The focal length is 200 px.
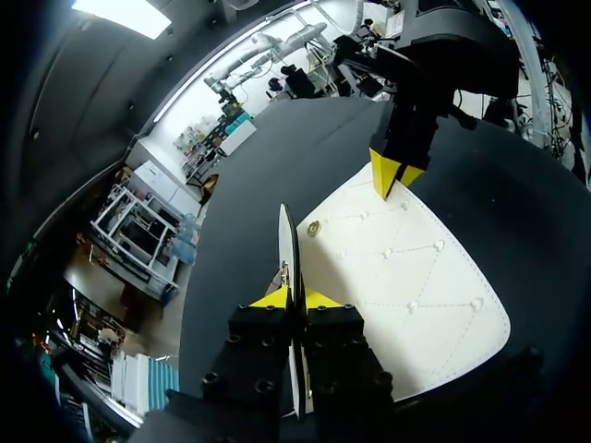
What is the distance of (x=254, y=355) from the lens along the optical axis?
6.1 cm

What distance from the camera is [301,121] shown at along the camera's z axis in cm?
69.6

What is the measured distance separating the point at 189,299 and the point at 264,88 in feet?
18.297

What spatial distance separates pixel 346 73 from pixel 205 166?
466.4 cm

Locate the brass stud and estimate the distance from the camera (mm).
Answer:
[314,228], 202 mm

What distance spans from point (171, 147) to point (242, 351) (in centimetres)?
624.0

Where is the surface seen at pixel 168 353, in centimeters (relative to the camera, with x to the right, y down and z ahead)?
(-171.7, 182.0, 174.6)

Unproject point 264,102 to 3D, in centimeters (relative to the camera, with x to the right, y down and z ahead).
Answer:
(-84.9, -321.3, 465.6)

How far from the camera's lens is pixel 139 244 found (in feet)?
8.880

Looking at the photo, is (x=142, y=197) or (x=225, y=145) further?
(x=142, y=197)

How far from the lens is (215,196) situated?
2.728 feet

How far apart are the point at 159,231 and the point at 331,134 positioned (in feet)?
13.557

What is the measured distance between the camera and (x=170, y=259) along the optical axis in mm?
3344

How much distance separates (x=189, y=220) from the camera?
344.8cm

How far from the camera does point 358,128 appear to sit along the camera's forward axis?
0.371 meters

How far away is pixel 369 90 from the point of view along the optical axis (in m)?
1.537

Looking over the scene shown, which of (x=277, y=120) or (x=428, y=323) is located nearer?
(x=428, y=323)

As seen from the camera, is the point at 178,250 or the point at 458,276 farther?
the point at 178,250
